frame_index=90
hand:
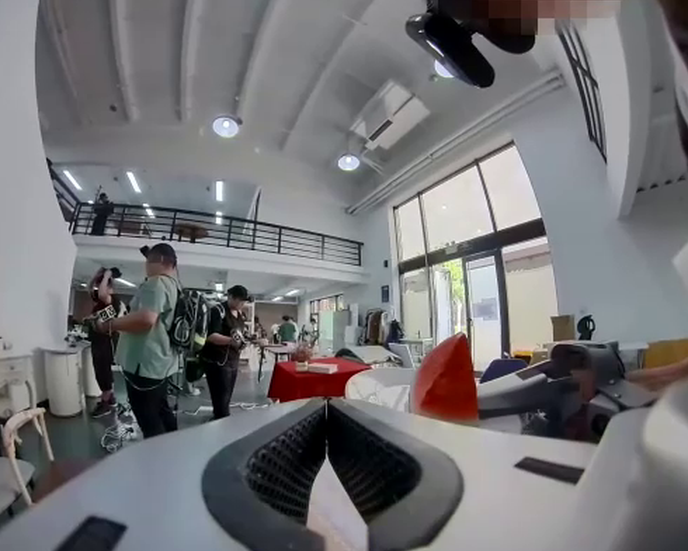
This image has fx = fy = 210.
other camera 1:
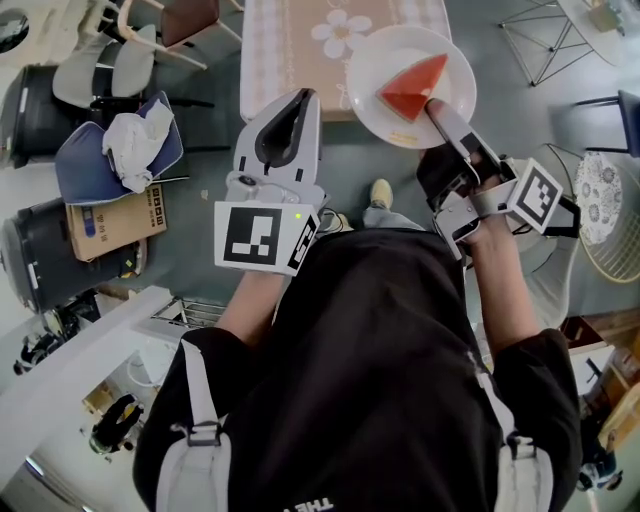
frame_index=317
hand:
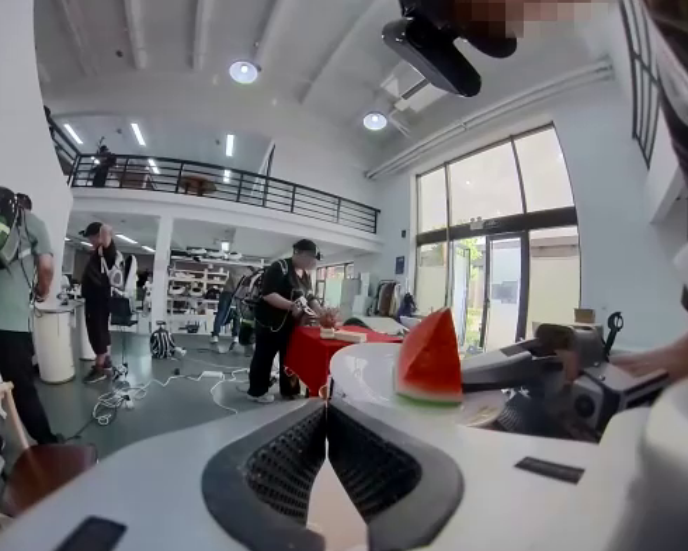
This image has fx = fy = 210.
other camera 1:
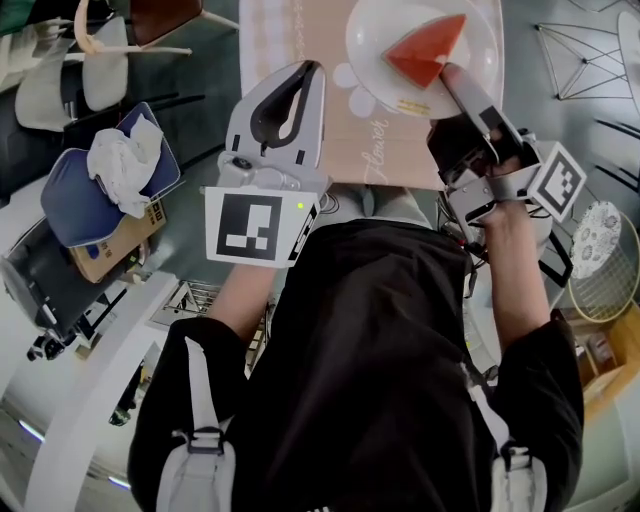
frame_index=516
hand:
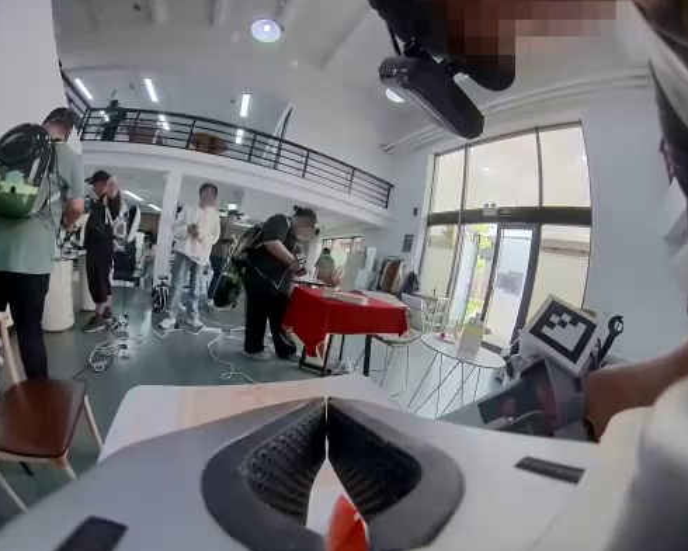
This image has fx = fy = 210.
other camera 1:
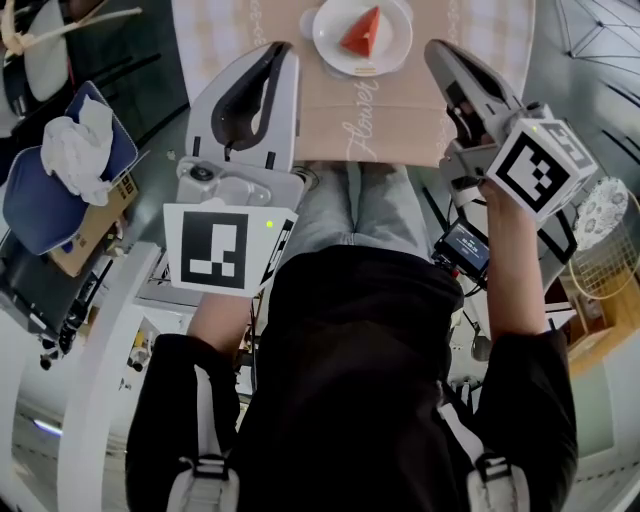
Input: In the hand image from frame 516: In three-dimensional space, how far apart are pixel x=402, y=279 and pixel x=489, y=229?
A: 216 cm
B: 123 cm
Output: A
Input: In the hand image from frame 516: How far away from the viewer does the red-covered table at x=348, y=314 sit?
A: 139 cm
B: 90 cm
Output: A
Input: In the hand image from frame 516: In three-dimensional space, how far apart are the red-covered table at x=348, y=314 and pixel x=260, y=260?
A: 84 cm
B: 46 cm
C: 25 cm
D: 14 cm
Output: A
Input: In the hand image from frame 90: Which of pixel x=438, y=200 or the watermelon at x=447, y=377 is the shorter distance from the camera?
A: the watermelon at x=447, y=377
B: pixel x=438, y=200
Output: A
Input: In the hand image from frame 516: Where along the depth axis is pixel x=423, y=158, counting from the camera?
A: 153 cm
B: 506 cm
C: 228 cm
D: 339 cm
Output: B
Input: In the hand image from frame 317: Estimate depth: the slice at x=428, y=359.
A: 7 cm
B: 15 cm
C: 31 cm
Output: B
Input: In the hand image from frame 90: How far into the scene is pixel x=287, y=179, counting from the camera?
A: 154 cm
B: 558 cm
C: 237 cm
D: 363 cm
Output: B
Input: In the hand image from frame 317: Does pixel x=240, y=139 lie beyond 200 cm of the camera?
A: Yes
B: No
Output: A
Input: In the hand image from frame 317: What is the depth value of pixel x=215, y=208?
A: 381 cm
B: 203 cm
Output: A
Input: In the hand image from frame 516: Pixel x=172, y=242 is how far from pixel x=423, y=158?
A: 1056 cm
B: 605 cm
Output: B
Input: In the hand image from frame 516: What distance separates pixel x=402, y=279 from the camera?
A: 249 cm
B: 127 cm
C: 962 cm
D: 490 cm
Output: D
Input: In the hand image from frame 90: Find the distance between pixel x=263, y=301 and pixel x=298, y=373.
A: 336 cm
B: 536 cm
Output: B
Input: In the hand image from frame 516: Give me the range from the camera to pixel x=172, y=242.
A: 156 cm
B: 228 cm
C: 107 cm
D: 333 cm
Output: D
